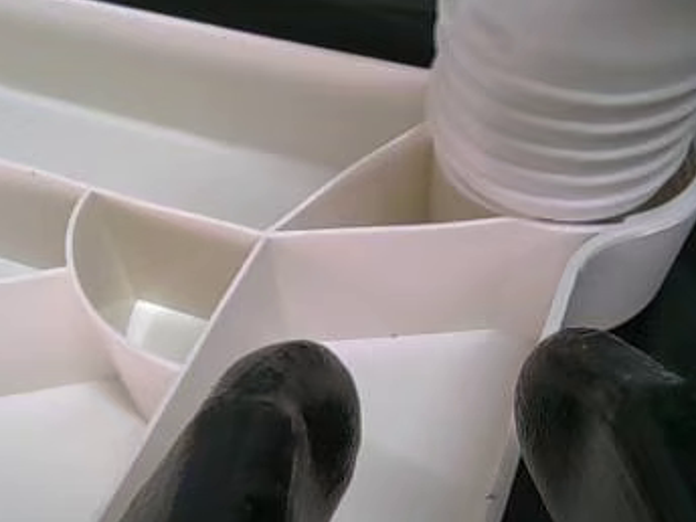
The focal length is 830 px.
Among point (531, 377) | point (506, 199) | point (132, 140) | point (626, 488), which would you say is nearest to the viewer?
point (626, 488)

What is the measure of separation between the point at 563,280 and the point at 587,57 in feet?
0.132

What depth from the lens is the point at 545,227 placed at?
146 millimetres

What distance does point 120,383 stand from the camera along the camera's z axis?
0.159 m

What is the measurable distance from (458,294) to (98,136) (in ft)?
0.358

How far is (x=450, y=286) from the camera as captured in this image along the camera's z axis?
16.1 centimetres

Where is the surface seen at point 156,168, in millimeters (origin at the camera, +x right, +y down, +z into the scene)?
(-47, -22, 205)

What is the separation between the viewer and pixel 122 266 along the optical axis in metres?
0.163

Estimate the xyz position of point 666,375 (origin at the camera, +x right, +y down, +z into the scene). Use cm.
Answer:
(3.1, 1.1, 7.9)

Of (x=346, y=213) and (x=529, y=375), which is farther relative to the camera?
(x=346, y=213)

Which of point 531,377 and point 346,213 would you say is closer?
point 531,377

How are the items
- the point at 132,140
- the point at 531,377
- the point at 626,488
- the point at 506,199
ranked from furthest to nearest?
the point at 132,140
the point at 506,199
the point at 531,377
the point at 626,488

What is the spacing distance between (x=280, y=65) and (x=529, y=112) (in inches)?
2.95

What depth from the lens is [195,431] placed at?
7.3 centimetres

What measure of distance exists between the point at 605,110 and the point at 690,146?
3.8cm

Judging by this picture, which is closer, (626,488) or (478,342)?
(626,488)

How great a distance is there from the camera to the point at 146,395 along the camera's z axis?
5.90 inches

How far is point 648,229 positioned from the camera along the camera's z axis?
0.478 feet

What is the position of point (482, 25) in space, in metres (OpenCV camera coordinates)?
(0.021, -0.037, 0.131)

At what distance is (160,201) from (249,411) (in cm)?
13.0

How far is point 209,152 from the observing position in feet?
0.674

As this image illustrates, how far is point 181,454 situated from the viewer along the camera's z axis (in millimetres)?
71

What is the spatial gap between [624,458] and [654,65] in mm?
76
